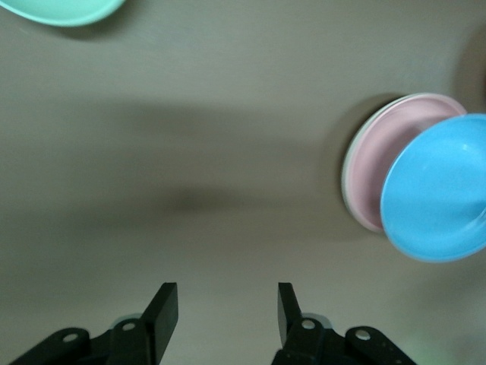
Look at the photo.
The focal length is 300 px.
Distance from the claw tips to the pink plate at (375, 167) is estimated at 12.9 inches.
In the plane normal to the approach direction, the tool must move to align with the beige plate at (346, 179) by 5.9 inches right and 2.0 inches up.
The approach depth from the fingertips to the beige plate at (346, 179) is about 9.6 inches.
